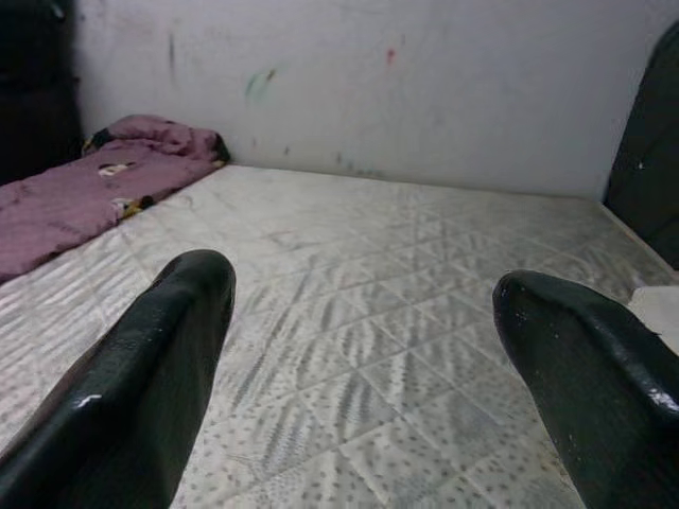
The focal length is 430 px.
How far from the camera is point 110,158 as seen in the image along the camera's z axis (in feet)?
4.605

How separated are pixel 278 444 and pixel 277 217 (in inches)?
27.08

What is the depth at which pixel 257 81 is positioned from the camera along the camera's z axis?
4.597 ft

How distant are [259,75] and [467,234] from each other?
0.860 meters

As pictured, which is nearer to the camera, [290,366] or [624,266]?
[290,366]

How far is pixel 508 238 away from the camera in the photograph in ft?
3.490

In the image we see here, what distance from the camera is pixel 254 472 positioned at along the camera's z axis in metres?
0.470

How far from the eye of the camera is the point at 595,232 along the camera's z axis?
110.8 cm

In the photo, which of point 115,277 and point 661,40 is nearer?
point 115,277

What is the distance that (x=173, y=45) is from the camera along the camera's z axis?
140.1cm

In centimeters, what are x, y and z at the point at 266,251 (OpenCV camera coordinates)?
(-16.3, -0.7, 93.3)

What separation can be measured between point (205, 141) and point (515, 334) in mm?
1450

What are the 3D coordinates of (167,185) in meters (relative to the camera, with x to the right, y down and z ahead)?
(-0.501, -0.202, 1.222)

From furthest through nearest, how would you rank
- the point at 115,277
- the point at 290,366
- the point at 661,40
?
the point at 661,40
the point at 115,277
the point at 290,366

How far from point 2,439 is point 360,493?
41.7 centimetres

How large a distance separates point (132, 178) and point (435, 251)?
899 millimetres

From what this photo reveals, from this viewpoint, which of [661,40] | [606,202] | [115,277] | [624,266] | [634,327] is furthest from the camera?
[606,202]

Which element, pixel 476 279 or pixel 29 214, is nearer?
pixel 476 279

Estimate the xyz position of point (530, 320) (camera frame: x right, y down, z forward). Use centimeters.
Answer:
(3.9, 1.3, 8.6)

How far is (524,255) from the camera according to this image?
985 millimetres

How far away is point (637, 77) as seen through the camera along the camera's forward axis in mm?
1164

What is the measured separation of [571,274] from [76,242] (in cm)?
107.6

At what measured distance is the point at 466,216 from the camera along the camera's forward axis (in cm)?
117.3
